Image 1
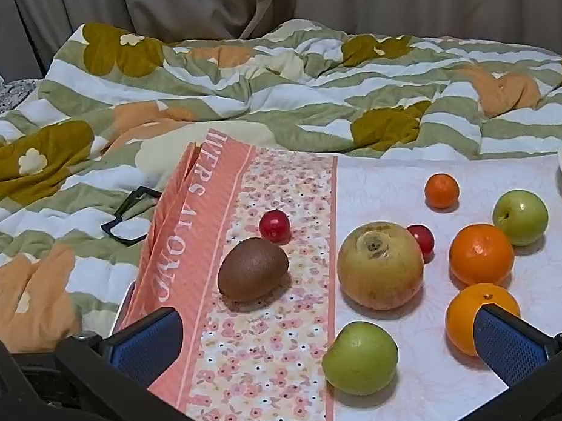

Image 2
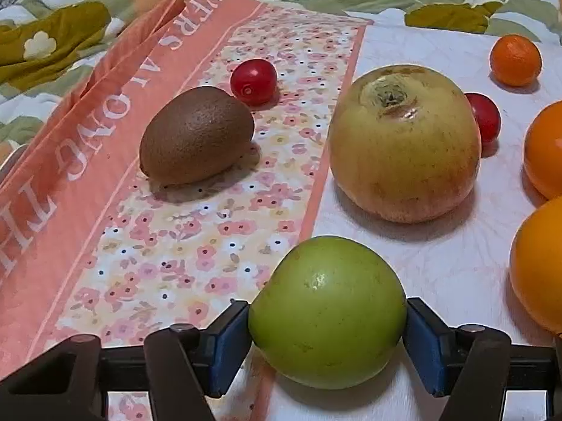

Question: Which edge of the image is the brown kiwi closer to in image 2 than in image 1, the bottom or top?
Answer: top

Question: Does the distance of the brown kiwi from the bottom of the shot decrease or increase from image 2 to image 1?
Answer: decrease

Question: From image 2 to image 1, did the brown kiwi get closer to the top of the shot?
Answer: no

